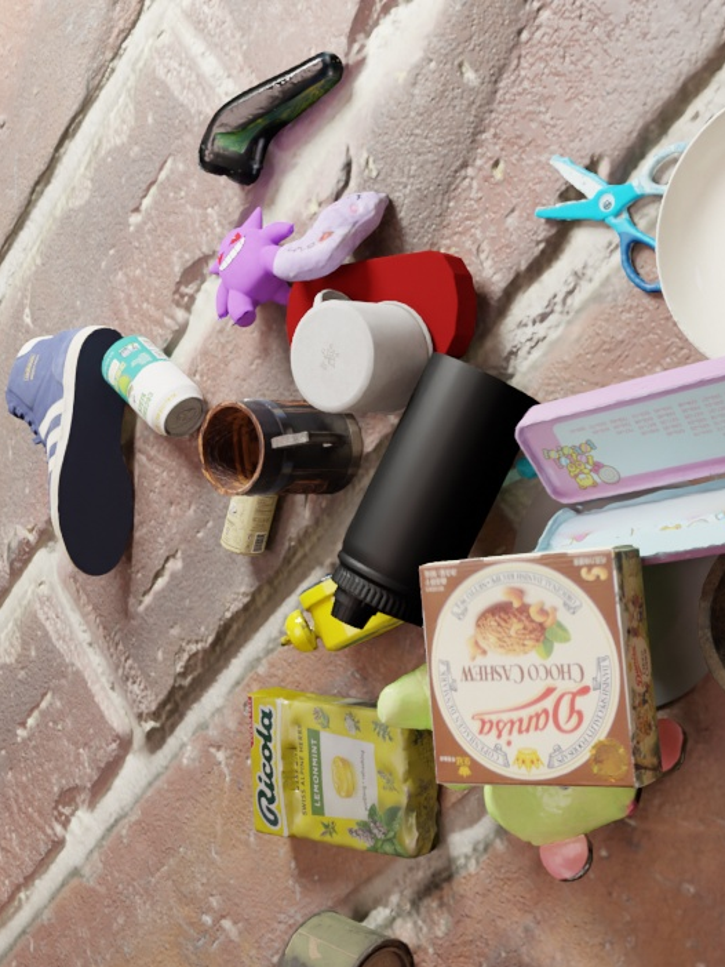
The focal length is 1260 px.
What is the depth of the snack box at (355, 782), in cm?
103.0
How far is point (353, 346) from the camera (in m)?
0.89
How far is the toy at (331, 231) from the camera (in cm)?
98.2
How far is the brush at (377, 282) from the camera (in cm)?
97.7
